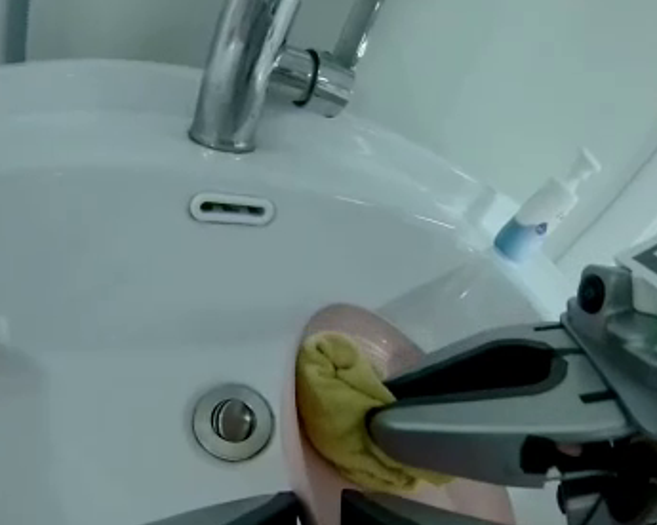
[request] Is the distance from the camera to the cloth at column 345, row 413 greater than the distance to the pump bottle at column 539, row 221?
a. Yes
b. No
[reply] b
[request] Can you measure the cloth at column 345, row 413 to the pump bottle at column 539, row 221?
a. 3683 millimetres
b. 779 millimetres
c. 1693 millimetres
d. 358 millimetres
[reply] d
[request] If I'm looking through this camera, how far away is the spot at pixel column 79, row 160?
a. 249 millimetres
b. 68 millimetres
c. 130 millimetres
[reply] c
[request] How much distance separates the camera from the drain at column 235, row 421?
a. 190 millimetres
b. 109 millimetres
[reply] a
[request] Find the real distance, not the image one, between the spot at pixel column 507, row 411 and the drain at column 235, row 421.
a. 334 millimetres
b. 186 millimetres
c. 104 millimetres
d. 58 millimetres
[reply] b
